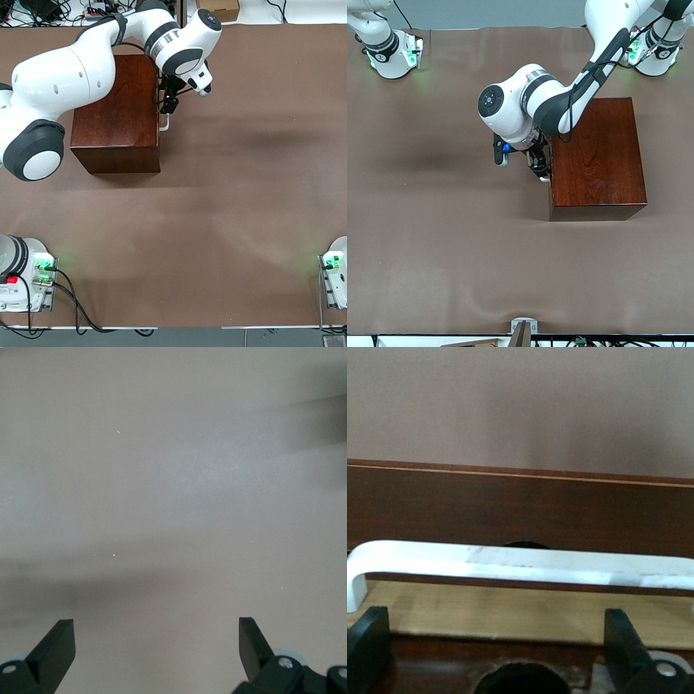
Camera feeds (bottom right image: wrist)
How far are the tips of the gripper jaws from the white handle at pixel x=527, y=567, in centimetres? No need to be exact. 4
